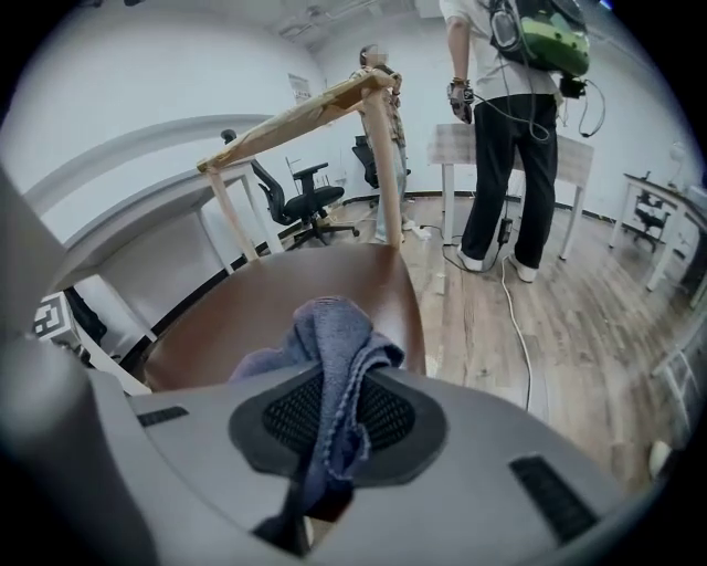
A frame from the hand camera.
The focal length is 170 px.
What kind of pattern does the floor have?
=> Wood-grain planks
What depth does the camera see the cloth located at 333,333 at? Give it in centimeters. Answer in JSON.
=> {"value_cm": 9.2}
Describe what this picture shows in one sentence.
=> A gripper holds a bluish-grey cloth in front of a wooden-framed chair with a brown seat, while two people stand further back in a white-walled room with desks and office chairs.
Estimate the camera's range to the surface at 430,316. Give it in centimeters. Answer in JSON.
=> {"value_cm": 62.0}
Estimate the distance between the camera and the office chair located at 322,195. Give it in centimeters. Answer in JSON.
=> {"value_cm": 106.6}
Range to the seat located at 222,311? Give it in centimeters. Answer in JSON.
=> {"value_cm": 22.4}
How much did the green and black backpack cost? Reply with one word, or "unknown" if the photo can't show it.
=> Unknown
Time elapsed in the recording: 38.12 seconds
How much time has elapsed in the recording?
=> The recording has been going for 38.12 seconds.
